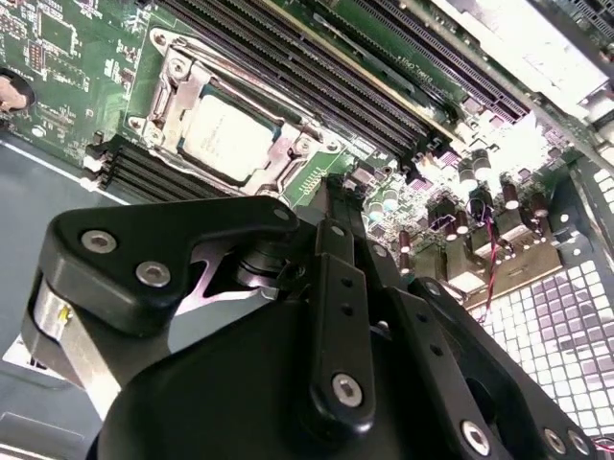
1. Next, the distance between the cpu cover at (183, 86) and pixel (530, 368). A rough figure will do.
Approximately 21 centimeters.
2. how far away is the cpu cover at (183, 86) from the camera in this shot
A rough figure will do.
The depth is 18 centimeters.
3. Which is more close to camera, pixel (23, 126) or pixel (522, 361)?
Pretty sure it's pixel (522, 361).
